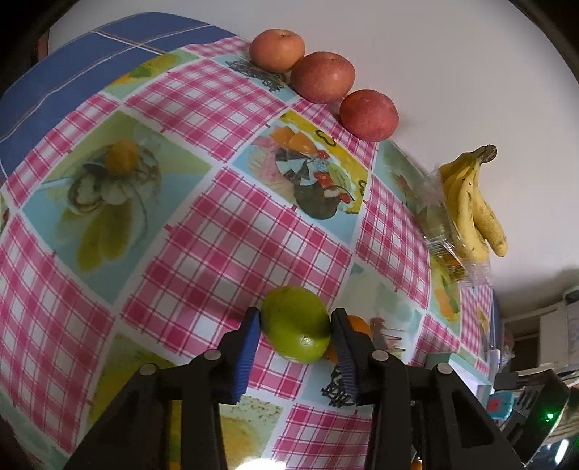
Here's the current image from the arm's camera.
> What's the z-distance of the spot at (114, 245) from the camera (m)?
The depth of the spot at (114, 245) is 0.100 m.
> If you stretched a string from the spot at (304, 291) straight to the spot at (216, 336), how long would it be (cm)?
A straight line from the spot at (304, 291) to the spot at (216, 336) would be 5.7 cm long.
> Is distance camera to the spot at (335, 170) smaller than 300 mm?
Yes
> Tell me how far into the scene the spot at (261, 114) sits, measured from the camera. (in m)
The spot at (261, 114) is at a depth of 0.177 m.
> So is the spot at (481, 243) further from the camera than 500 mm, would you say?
No
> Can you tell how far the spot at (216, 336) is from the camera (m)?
Relative to the camera, the spot at (216, 336) sits at a depth of 0.117 m.
